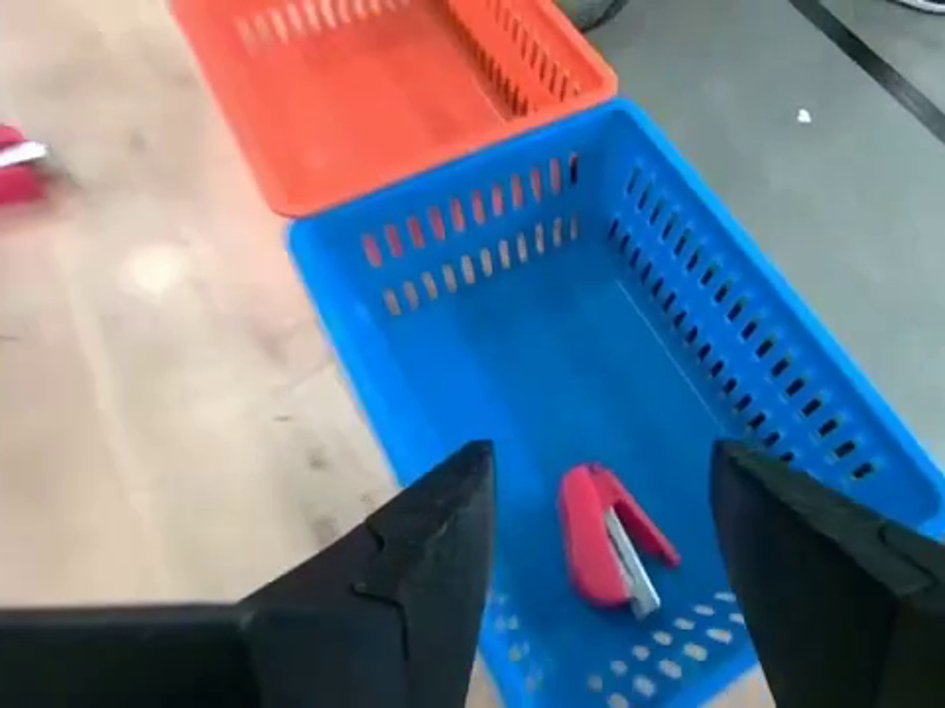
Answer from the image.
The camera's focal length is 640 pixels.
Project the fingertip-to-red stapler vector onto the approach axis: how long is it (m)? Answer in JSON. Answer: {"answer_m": 0.052}
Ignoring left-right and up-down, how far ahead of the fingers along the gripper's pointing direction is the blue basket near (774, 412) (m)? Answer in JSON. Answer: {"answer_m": 0.076}
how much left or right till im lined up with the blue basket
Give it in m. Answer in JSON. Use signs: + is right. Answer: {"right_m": 0.055}
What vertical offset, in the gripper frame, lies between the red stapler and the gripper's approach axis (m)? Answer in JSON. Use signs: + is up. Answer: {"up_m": -0.053}
